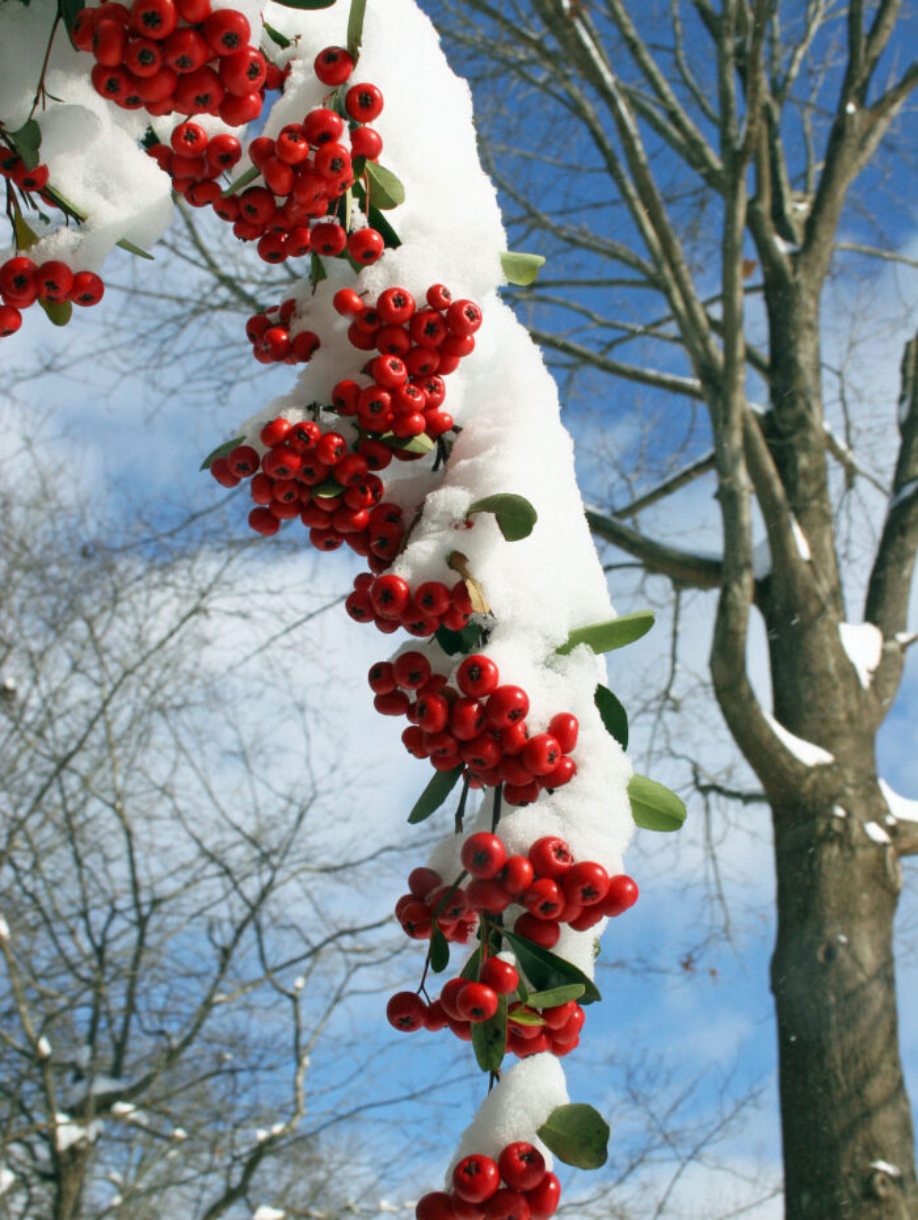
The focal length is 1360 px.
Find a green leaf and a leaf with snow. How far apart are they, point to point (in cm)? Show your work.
Green leaf: pixel (548, 968), depth ≈ 25.7 cm
Leaf with snow: pixel (609, 632), depth ≈ 27.7 cm
Gap in the image plane ≈ 6.5 cm
Depth gap = 27.7 - 25.7 = 2.0 cm
Straight-line distance = sqrt(gap in the image plane^2 + depth gap^2) = sqrt(6.5^2 + 2.0^2) = 6.8 cm
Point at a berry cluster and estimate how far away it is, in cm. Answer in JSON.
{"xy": [476, 724], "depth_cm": 26.4}
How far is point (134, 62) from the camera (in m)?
0.270
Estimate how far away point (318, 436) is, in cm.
29.6
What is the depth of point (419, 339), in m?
0.290
